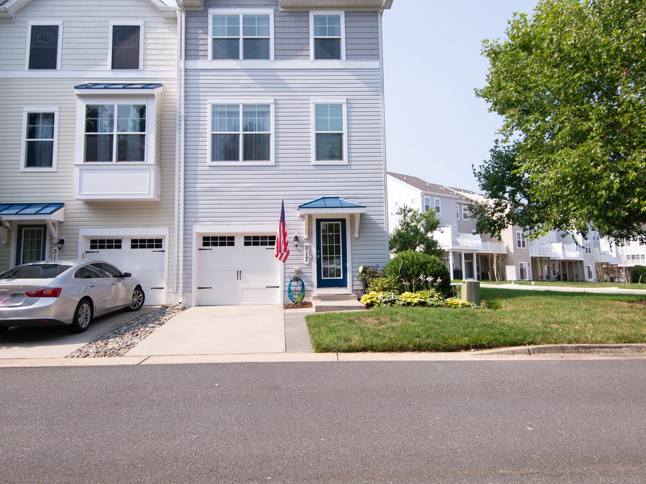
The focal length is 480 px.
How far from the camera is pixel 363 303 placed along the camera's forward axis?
12.9 m

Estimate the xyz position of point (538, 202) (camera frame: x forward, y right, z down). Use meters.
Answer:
(14.19, 6.24, -1.18)

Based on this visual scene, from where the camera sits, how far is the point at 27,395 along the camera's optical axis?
562cm

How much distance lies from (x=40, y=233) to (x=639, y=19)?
16.6m

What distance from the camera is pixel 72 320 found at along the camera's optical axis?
371 inches

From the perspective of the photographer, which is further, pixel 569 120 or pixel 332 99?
pixel 332 99

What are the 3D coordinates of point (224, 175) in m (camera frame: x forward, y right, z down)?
(14.65, -3.06, -2.07)

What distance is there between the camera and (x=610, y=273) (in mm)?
65697

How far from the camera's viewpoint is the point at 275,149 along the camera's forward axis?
1478 cm

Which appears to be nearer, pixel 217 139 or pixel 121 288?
pixel 121 288

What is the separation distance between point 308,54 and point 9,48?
31.5ft

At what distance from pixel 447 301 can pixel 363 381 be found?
21.2 ft

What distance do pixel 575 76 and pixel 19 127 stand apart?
15.5 metres

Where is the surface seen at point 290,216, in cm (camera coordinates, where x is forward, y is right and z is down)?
(1459, -102, -79)

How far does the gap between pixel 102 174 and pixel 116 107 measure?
2110 mm

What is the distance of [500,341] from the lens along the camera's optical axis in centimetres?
830

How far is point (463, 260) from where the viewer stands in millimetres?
44254

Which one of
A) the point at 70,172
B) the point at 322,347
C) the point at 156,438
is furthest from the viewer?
the point at 70,172

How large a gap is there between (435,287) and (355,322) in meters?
4.67

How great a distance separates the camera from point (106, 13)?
15.1m

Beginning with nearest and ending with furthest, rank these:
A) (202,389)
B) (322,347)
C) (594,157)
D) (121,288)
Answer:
(202,389) → (322,347) → (594,157) → (121,288)

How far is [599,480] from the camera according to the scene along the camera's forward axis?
362 cm

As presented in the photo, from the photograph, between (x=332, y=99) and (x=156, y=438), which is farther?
(x=332, y=99)
